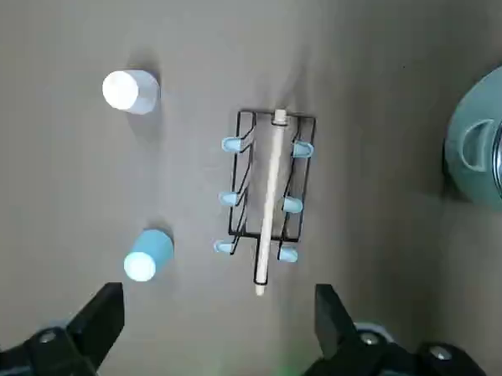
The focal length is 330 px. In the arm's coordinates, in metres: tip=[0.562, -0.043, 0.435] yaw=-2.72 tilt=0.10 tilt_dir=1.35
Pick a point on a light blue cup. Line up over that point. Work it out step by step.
Light blue cup: at (152, 249)
Spot straight below the gripper: (252, 161)
Gap right in the picture ≈ -0.168 m
Gap up in the picture ≈ -0.142 m
Picture right, in the arm's axes = (cos(yaw), sin(yaw)) = (cos(-2.72), sin(-2.72)) = (-0.912, -0.409)
Picture up, in the arm's axes = (-sin(yaw), cos(yaw)) = (0.409, -0.912)
Move = gap right × picture right + gap up × picture up = -0.168 × (-0.912, -0.409) + (-0.142) × (0.409, -0.912) = (0.095, 0.198) m
Target = tip + move = (0.562, -0.043) + (0.095, 0.198) = (0.657, 0.155) m
Length of the move = √(0.095² + 0.198²) = 0.220 m
Already lined up (within 0.02 m)? 0.220 ≥ 0.02, so no
